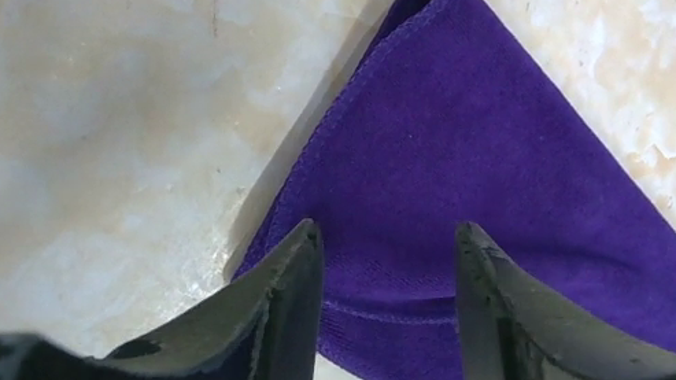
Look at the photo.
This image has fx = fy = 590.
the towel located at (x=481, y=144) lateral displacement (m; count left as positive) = -0.04
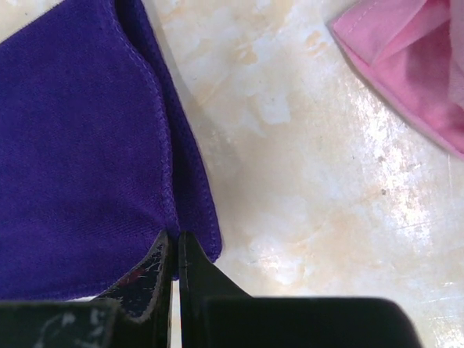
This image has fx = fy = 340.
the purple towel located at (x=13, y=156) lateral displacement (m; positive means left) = +0.10
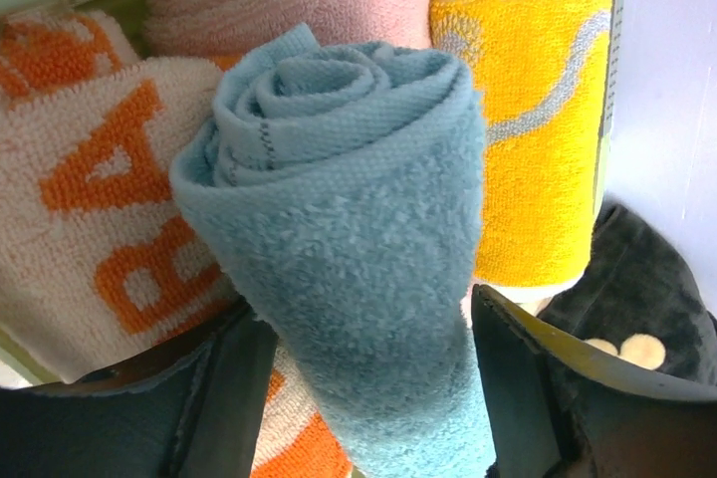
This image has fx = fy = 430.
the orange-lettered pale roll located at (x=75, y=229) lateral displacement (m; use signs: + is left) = +0.06
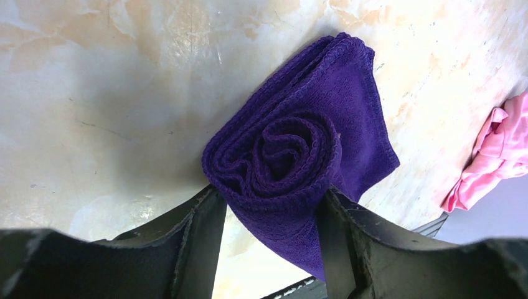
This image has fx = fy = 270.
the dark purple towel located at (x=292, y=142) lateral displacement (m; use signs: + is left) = -0.01
